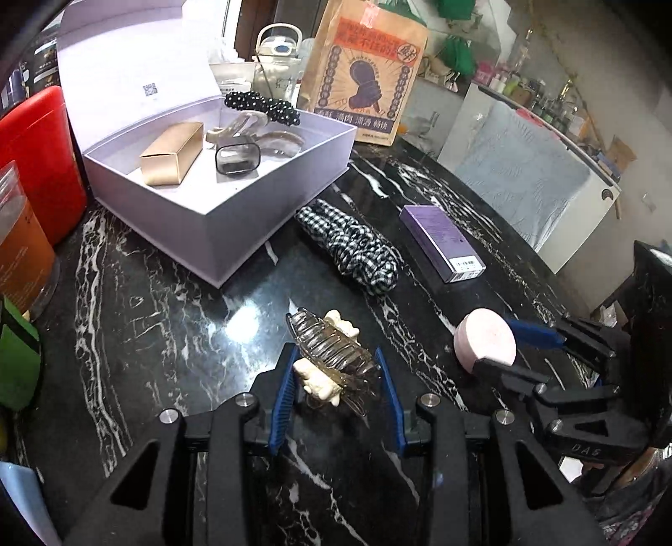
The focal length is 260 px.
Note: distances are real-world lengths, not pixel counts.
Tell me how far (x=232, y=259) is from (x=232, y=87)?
351 mm

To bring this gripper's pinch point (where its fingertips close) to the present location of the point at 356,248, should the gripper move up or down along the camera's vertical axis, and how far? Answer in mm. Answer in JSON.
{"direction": "up", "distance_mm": 59}

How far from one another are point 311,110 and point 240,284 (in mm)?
286

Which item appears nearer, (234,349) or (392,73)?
(234,349)

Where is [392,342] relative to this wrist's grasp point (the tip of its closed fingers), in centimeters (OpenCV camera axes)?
(3.8, 0.3, 3.2)

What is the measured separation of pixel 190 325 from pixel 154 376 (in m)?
0.040

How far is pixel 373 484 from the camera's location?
10.4 centimetres

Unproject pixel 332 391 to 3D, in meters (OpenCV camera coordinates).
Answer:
(-0.001, 0.044, 0.100)

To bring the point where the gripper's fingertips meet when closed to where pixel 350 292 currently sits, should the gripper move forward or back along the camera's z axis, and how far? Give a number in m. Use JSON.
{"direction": "forward", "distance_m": 0.050}

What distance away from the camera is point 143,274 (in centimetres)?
15.0

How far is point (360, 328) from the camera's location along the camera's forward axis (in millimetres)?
164

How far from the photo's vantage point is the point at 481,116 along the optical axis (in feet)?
3.867

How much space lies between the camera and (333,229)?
0.184 m

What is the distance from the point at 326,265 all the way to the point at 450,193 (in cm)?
25.3

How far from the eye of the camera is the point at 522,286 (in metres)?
0.237

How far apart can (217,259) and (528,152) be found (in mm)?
951

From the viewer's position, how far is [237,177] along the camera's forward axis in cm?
23.6

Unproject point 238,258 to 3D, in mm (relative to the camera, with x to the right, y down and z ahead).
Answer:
(-66, -18, 167)

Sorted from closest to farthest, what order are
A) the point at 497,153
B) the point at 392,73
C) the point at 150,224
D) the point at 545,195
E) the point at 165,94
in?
the point at 150,224 < the point at 165,94 < the point at 392,73 < the point at 545,195 < the point at 497,153

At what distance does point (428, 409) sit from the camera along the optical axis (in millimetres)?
72

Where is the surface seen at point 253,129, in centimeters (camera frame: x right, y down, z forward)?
(-9.5, -18.1, 25.2)

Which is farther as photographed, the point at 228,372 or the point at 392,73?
the point at 392,73

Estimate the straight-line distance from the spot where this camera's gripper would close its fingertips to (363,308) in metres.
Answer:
0.051

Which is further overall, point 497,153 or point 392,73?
point 497,153

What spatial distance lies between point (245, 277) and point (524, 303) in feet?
0.882

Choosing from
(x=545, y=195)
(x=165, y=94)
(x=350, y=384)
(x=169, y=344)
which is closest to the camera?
(x=350, y=384)

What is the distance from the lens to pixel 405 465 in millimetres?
113
